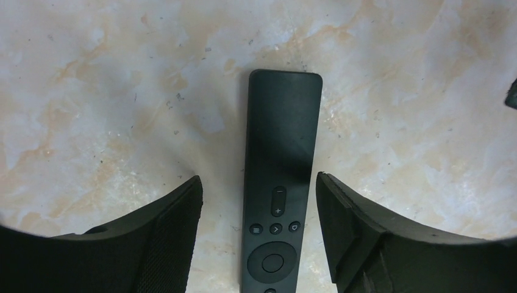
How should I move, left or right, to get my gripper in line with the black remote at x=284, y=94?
right

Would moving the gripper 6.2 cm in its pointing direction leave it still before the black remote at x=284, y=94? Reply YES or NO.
NO

